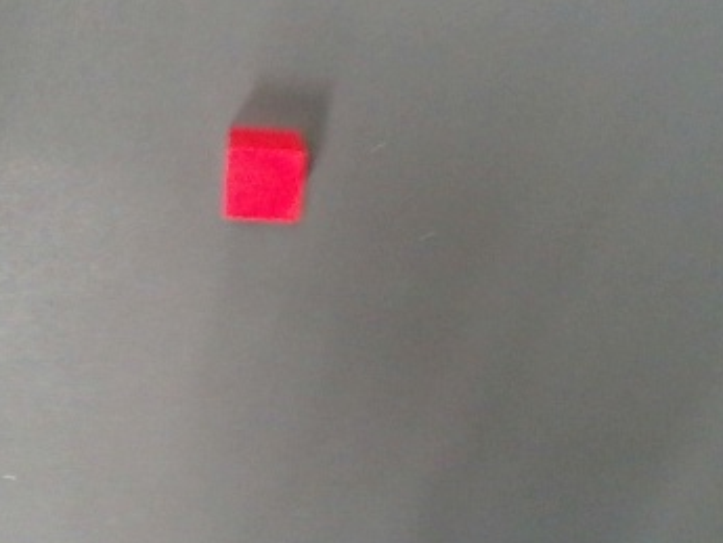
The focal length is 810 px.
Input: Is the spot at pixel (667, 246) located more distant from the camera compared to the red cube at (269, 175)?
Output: Yep.
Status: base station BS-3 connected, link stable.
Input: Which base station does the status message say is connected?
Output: BS-3
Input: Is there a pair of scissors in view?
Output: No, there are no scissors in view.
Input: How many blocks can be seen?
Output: There is one block.
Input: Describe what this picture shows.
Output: A small red cube sits on a plain grey surface, casting a soft shadow behind it.
